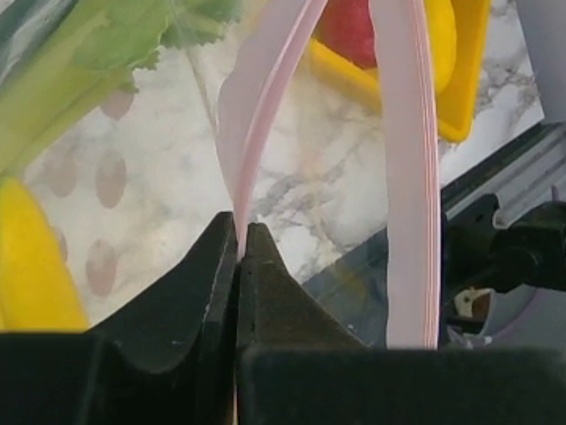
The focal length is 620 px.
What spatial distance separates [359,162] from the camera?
0.598 meters

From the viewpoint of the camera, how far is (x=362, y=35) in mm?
496

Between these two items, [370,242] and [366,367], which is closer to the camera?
[366,367]

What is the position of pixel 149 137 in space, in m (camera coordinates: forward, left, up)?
(0.455, 0.100, 0.057)

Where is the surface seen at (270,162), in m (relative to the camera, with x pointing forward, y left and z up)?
(0.528, 0.011, 0.044)

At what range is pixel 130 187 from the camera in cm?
44.5

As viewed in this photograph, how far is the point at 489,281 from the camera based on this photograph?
0.634 meters

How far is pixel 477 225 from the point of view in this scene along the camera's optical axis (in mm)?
686

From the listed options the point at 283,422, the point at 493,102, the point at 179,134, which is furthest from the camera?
the point at 493,102

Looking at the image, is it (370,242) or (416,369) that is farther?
(370,242)

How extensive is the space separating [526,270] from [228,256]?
53.2 centimetres

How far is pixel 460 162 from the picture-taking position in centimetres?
70.3

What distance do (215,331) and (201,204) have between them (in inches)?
15.96

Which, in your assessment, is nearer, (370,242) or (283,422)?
(283,422)

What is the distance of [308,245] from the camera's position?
556 mm

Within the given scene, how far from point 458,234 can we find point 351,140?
6.81 inches

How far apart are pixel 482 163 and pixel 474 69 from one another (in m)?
0.151

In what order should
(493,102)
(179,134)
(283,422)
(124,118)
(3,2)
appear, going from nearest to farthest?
(283,422)
(3,2)
(124,118)
(179,134)
(493,102)

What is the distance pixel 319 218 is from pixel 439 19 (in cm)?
23.1

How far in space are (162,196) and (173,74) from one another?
94 millimetres

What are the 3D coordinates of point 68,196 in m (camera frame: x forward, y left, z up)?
(0.412, 0.146, 0.011)

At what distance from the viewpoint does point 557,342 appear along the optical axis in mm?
826

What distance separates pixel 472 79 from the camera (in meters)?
0.613
